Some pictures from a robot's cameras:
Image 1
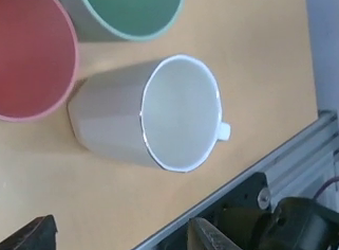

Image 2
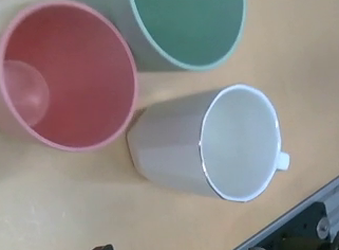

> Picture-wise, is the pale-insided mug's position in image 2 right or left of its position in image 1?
right
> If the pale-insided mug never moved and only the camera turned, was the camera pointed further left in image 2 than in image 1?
yes
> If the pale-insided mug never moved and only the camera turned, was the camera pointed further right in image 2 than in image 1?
no
